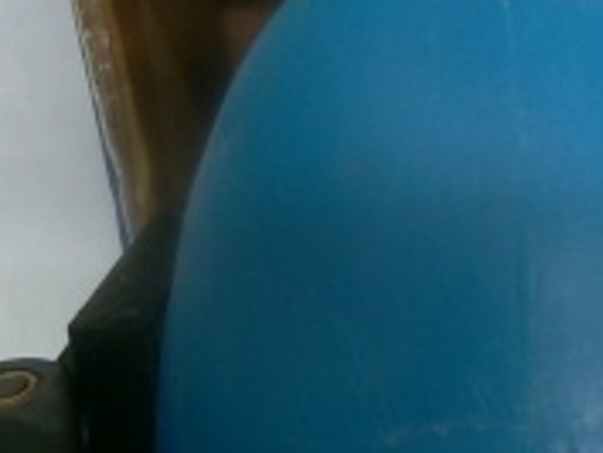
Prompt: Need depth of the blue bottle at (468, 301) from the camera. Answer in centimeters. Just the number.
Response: 6.3

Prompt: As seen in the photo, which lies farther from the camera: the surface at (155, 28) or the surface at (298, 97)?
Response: surface at (155, 28)

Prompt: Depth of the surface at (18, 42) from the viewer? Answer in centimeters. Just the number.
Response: 30.3

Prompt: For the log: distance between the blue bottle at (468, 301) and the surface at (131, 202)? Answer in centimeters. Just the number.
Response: 9.0

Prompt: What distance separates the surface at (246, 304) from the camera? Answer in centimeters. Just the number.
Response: 6.9

